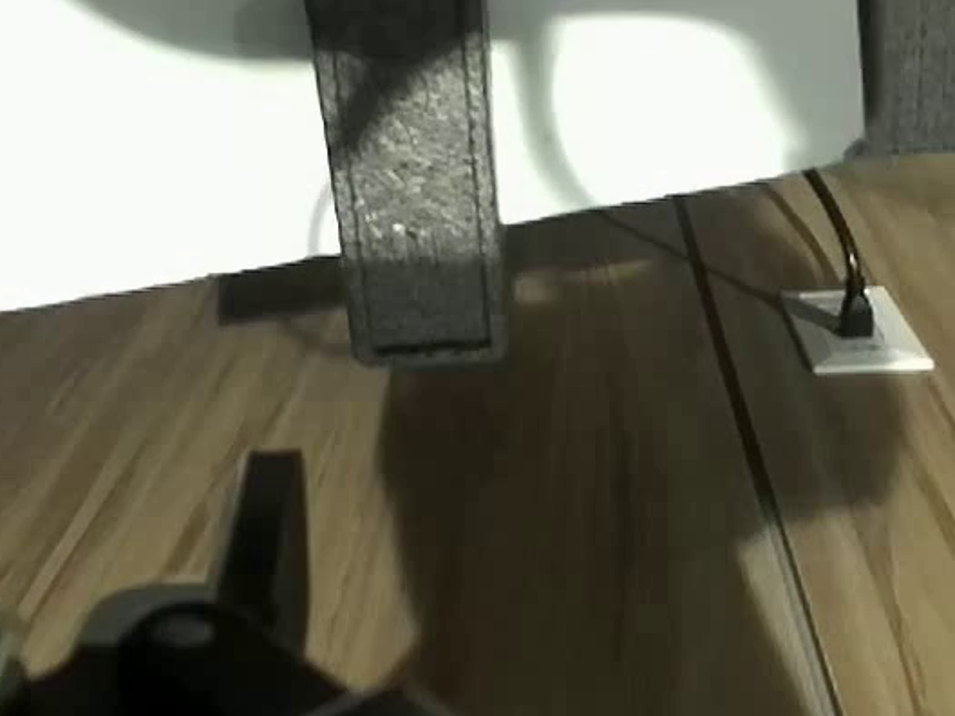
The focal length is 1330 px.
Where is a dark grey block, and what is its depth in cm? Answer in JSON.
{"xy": [416, 176], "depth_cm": 38.6}
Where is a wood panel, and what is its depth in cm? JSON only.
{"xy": [145, 485], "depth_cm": 90.2}
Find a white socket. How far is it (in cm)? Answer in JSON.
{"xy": [869, 355], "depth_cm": 96.1}
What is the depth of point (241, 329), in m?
1.133
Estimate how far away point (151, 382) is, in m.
1.060
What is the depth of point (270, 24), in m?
0.407
